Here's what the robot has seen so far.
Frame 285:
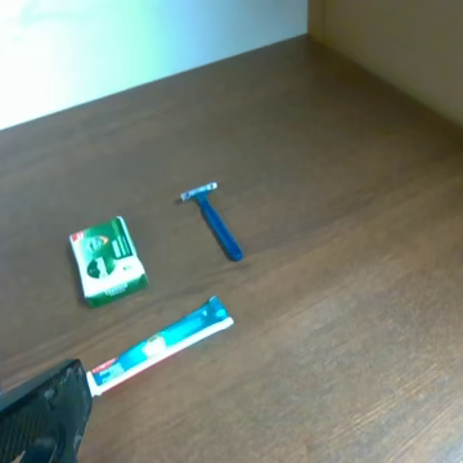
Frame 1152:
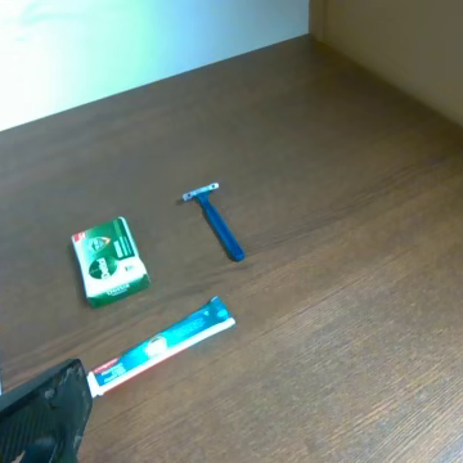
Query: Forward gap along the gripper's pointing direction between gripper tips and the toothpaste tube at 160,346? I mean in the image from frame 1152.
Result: roughly 21.3 centimetres
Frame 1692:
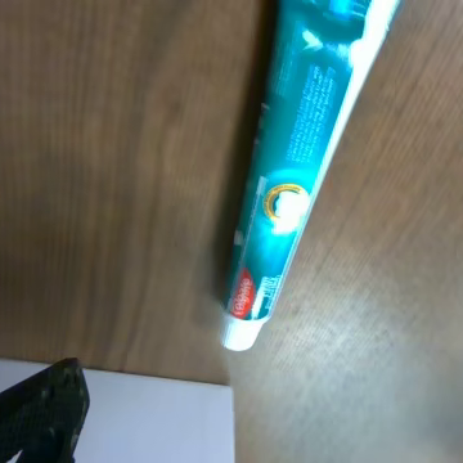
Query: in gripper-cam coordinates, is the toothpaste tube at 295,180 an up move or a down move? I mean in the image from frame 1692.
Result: up
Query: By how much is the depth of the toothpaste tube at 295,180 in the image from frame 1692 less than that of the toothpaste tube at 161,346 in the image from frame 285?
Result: 22.1 centimetres
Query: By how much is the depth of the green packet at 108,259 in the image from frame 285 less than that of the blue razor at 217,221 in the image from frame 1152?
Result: 6.2 centimetres
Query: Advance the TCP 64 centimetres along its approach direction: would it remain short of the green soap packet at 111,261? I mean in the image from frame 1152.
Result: no
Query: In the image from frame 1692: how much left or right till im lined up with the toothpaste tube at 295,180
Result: 0.2 centimetres to the right
